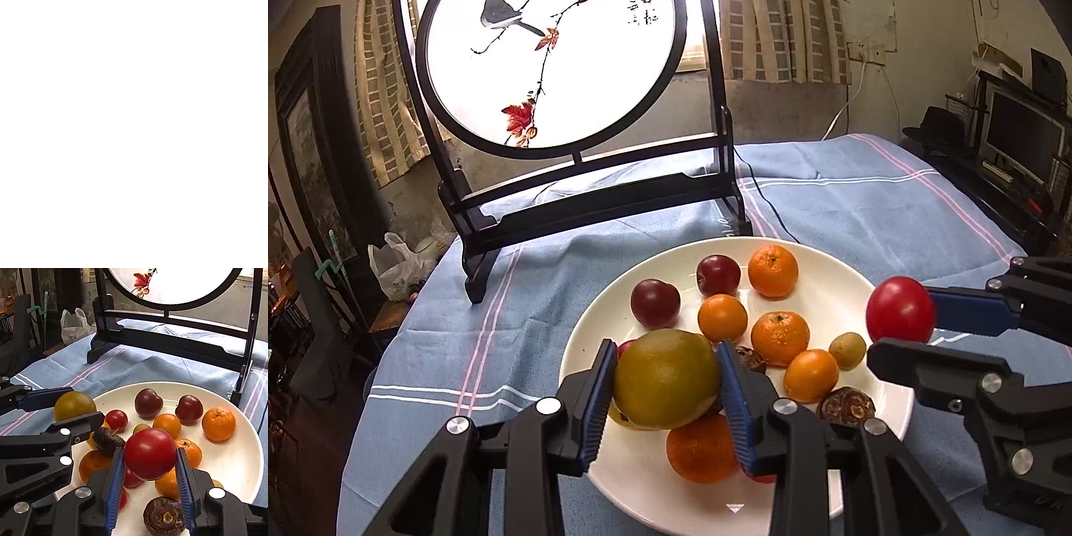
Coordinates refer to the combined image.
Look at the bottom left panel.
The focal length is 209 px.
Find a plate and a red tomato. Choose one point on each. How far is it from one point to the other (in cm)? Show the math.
Plate: at (244, 461), depth ~ 22.6 cm
Red tomato: at (150, 453), depth ~ 10.6 cm
Difference across the image ~ 12.3 cm
Depth difference = 22.6 - 10.6 = 12.0 cm
Straight-line distance = sqrt(difference across the image**2 + depth difference**2) = sqrt(12.3**2 + 12.0**2) = 17.2 cm
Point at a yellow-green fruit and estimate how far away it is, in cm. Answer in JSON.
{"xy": [74, 405], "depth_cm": 16.6}
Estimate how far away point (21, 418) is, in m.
0.33
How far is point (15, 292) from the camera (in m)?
1.76
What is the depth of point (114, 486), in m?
0.09
